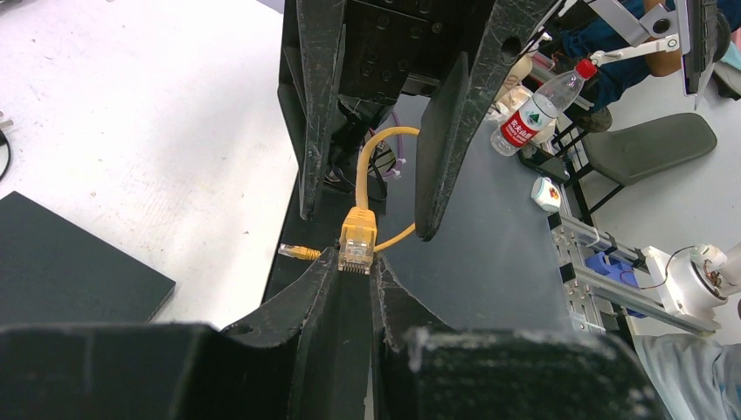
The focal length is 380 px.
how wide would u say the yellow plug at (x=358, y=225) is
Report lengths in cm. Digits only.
1.3
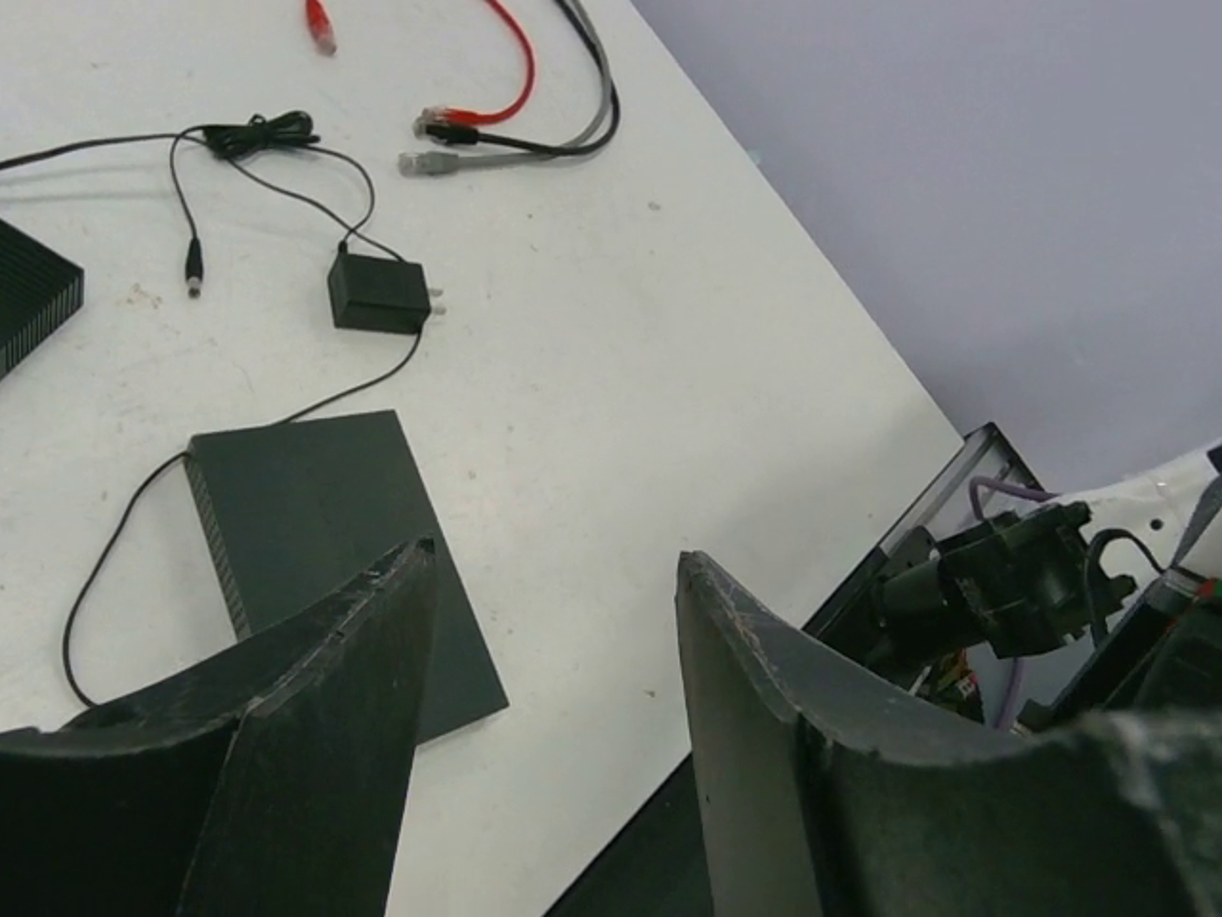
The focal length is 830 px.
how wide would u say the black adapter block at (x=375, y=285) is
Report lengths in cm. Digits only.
5.3
